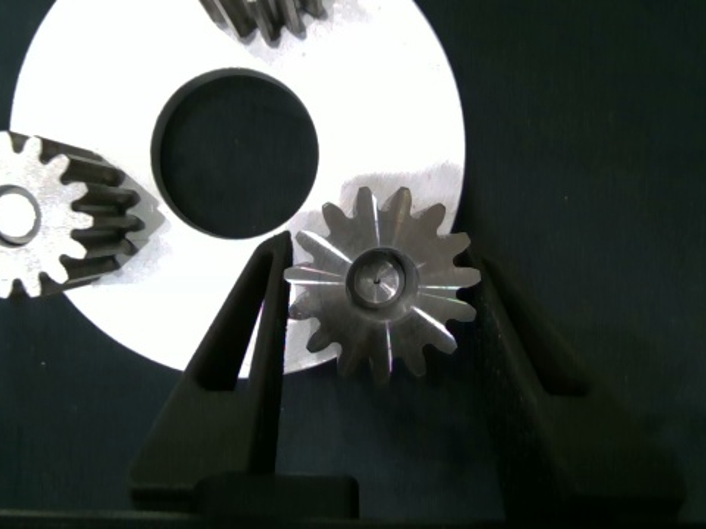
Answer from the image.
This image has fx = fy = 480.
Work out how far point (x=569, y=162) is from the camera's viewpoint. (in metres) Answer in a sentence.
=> Seen from the camera, point (x=569, y=162) lies at a depth of 0.153 metres.
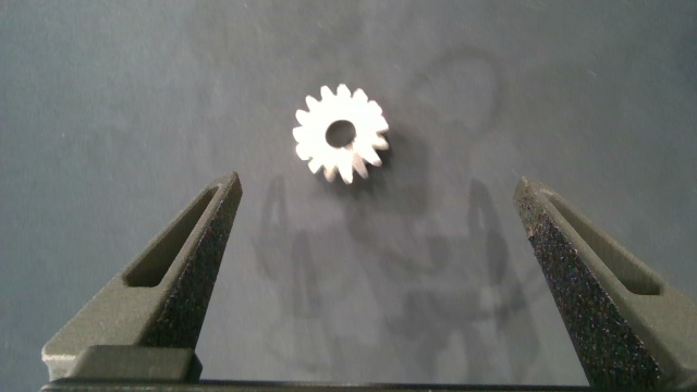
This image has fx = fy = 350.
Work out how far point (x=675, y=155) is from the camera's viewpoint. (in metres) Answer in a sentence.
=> Seen from the camera, point (x=675, y=155) lies at a depth of 0.182 metres.
